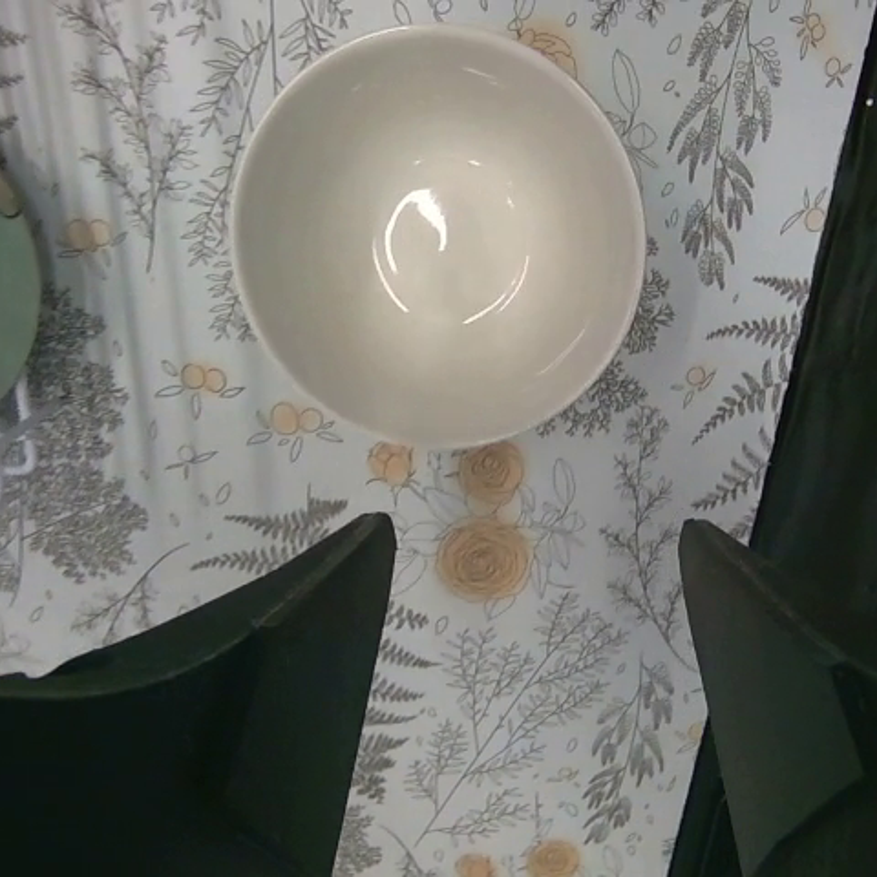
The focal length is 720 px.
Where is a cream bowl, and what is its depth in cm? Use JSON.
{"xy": [439, 220], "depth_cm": 25.9}
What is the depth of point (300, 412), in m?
0.278
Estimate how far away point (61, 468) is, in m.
0.278
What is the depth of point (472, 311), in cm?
27.1
